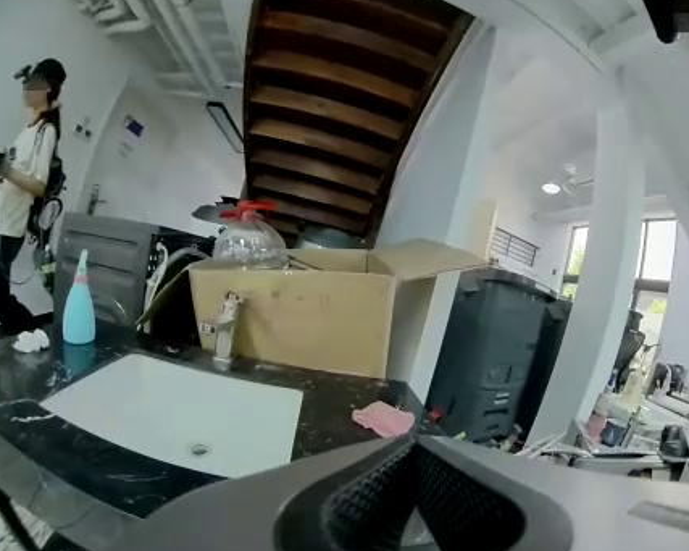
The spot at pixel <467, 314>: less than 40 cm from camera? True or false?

False

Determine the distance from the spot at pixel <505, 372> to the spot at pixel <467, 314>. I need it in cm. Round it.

Approximately 36 cm

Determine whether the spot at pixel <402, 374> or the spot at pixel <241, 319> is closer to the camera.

The spot at pixel <241, 319>

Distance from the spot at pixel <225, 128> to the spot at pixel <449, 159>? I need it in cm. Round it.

Approximately 274 cm

